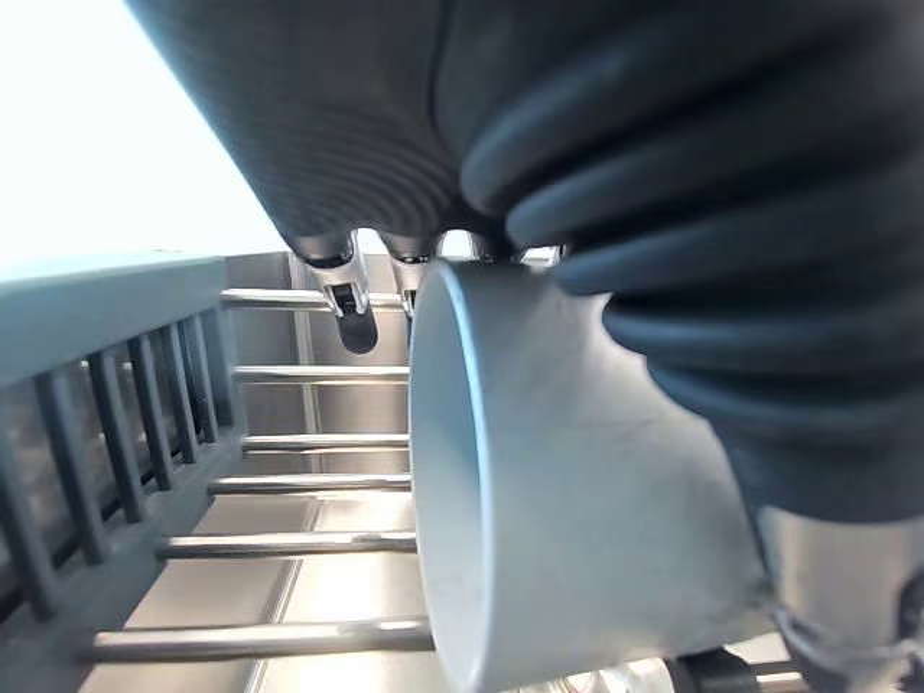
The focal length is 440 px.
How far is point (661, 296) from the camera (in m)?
0.061
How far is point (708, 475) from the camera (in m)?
0.080
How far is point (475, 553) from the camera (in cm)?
14.2
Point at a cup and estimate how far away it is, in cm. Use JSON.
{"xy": [578, 504], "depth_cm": 7.3}
